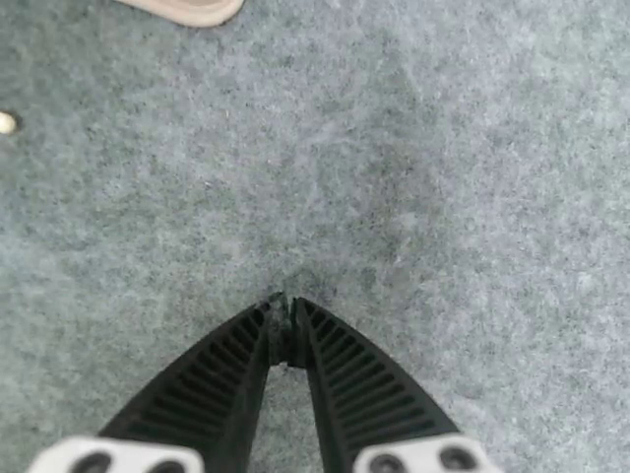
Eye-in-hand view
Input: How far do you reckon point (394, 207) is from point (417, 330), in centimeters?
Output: Roughly 4.6 cm in a straight line.
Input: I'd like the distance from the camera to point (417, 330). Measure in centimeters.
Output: 16.1 cm, roughly.
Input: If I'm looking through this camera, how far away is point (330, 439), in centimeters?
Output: Depth: 8.6 cm.
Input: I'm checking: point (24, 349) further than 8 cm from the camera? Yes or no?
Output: yes
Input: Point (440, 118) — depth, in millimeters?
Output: Estimated at 174 mm.
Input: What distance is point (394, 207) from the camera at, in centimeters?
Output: Approximately 16.3 cm.
